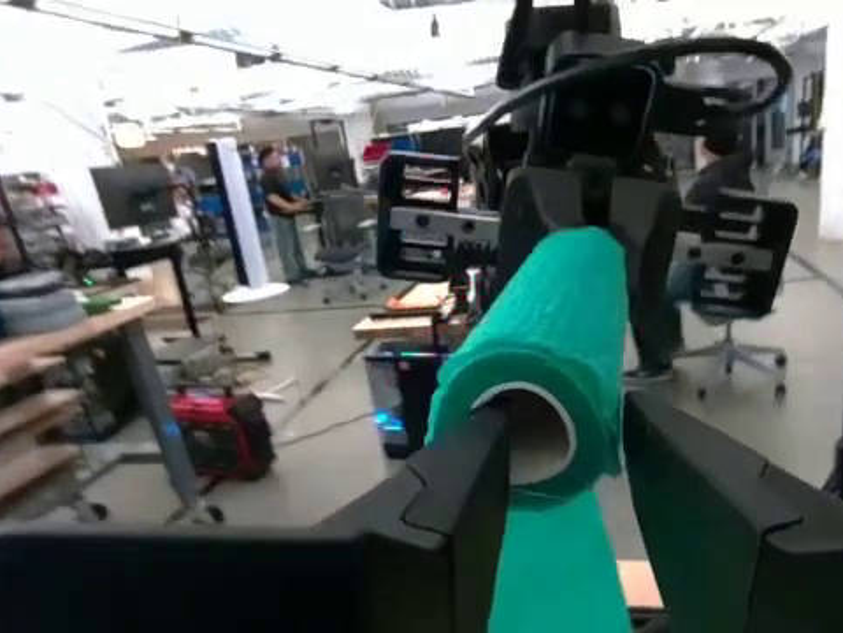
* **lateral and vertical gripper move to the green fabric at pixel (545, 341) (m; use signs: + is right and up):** -0.004, 0.018
